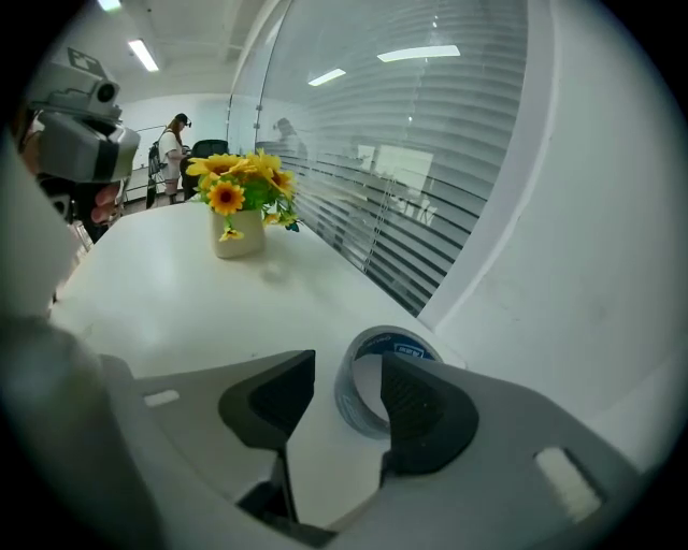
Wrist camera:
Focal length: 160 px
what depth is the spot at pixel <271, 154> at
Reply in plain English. The camera is 61 centimetres from the spot at pixel <271, 154>.
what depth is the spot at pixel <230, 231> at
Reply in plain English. The camera is 18 centimetres from the spot at pixel <230, 231>.
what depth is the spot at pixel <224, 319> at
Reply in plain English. The camera is 16 centimetres from the spot at pixel <224, 319>.
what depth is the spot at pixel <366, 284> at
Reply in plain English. The camera is 28 centimetres from the spot at pixel <366, 284>.
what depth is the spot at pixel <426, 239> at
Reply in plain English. The camera is 23 centimetres from the spot at pixel <426, 239>.
